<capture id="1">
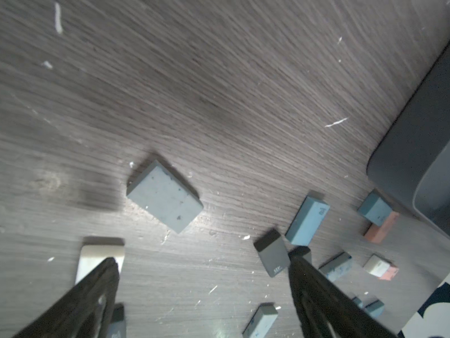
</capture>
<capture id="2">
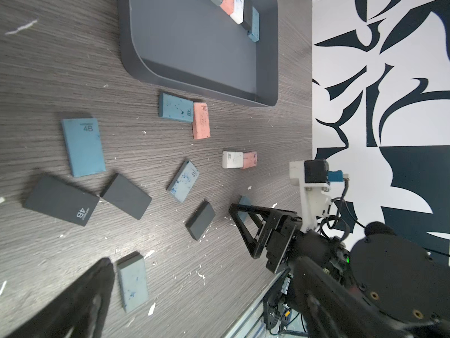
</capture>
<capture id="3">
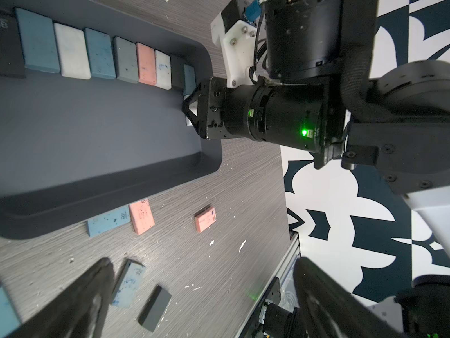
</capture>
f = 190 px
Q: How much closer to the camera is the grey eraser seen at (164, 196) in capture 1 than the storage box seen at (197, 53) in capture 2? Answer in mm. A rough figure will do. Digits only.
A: 139
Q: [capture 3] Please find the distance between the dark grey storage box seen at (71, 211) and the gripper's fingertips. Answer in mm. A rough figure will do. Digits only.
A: 149
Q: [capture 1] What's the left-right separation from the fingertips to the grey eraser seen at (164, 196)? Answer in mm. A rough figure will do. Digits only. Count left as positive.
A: 21
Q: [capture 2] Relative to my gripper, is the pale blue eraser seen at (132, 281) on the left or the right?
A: left
